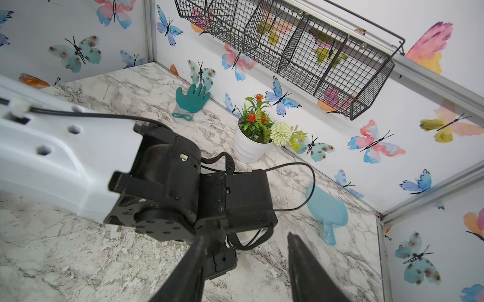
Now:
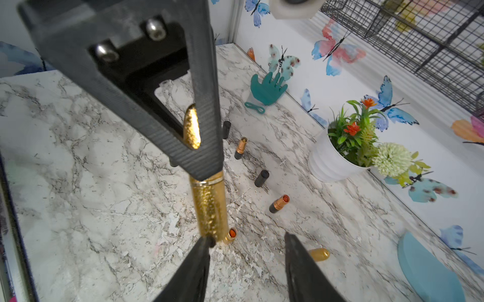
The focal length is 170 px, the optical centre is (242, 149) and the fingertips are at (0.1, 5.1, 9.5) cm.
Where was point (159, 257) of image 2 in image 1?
[103, 260]
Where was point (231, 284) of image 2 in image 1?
[177, 260]
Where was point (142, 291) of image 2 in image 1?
[90, 293]
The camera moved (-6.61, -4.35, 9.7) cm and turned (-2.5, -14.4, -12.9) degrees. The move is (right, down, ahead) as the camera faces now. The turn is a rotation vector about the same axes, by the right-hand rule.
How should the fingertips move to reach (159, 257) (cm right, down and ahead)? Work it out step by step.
Same point in image 1: (103, 260)
Lens distortion: small
With the camera's turn undone = (103, 260) rotated by (2.5, 14.4, 12.9) degrees = (149, 210)
Parallax in y = 210 − 257 = -47 px
Pixels from centre = 210 − 149 = 61 px
Depth = (focal length × move down − pixels from centre × move ahead) ÷ parallax = (170 × (-4.35) − 61 × 9.7) ÷ (-47) = (-739.5 − 591.7) ÷ (-47) = -1331.2 ÷ (-47) = 28.3 cm
Right of the camera ≈ -14.0 cm
Down from the camera ≈ 16.8 cm
From the fingertips = (right, down, depth) − fingertips = (-14.0, 16.8, 28.3) − (0.1, 5.1, 9.5) = (-14.1, 11.7, 18.8) cm
Between the fingers? no
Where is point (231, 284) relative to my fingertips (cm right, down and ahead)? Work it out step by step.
Same point in image 1: (177, 260)
Lens distortion: small
With the camera's turn undone = (177, 260) rotated by (2.5, 14.4, 12.9) degrees = (204, 231)
Parallax in y = 231 − 284 = -53 px
Pixels from centre = 231 − 149 = 82 px
Depth = (focal length × move down − pixels from centre × move ahead) ÷ parallax = (170 × (-4.35) − 82 × 9.7) ÷ (-53) = (-739.5 − 795.4) ÷ (-53) = -1534.9 ÷ (-53) = 29.0 cm
Right of the camera ≈ -2.0 cm
Down from the camera ≈ 21.6 cm
From the fingertips = (right, down, depth) − fingertips = (-2.0, 21.6, 29.0) − (0.1, 5.1, 9.5) = (-2.1, 16.5, 19.5) cm
Between the fingers? no
